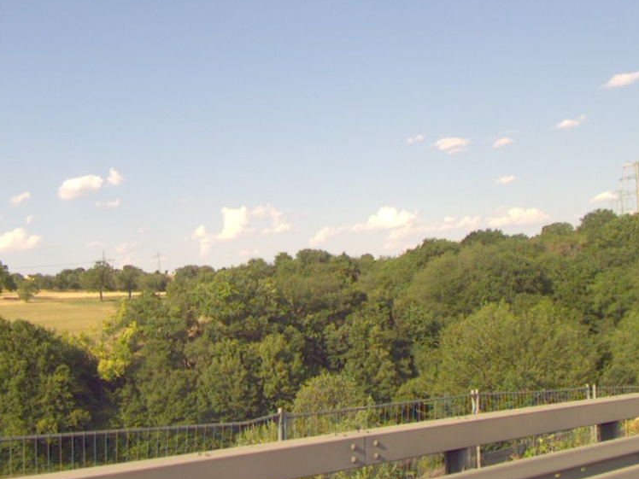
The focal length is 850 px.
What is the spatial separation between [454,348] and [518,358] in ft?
14.5

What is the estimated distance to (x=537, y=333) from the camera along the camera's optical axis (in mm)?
62381

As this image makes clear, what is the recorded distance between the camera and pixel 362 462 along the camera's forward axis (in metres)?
53.4

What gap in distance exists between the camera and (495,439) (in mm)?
59223

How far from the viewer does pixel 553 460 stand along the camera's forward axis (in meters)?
9.33

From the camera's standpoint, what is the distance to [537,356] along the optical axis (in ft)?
199

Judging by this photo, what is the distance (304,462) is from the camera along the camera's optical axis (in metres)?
53.1

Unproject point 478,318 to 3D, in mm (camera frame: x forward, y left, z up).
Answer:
(64647, -11379, -5703)

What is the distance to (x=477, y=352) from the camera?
206 feet

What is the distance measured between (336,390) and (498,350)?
12.5m

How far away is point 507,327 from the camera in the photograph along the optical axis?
63.7 m

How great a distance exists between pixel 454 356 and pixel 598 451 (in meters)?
53.2

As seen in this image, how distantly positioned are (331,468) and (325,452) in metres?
2.86

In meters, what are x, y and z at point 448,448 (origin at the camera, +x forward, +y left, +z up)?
(60.93, -8.91, -14.26)

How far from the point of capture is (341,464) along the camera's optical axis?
53921 millimetres

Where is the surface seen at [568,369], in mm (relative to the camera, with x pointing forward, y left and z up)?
(60064, -16447, -8583)
